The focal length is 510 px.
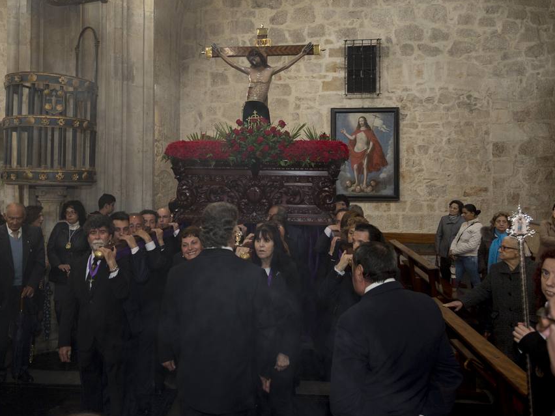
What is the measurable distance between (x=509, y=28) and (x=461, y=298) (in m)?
8.45

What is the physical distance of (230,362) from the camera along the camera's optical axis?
8.65ft

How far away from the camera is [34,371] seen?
504 centimetres

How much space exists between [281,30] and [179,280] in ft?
30.0

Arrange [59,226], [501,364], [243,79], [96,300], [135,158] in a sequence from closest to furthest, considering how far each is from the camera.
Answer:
[501,364] → [96,300] → [59,226] → [135,158] → [243,79]

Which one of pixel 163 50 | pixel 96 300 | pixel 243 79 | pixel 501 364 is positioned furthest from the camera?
pixel 243 79

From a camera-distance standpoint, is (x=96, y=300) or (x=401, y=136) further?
(x=401, y=136)

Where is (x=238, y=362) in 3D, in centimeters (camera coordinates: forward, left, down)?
(266, 20, 79)

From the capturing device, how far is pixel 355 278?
2396 millimetres

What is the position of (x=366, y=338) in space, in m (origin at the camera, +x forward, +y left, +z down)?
(2.20, -0.37, 0.55)

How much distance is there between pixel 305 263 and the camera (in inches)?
223

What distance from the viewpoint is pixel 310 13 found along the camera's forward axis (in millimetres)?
10817

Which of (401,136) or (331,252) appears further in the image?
(401,136)

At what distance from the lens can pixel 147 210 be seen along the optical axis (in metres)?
5.12

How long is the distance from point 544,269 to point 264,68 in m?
4.95

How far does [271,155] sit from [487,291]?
2696mm

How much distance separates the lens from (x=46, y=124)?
5.33m

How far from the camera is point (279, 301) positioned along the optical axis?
3.10 meters

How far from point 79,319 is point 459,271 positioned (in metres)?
5.66

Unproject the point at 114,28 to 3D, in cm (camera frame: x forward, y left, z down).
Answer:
(662, 219, -240)

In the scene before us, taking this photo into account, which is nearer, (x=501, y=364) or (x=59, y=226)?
(x=501, y=364)

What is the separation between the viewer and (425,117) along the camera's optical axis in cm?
1075

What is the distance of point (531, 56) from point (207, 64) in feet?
22.3
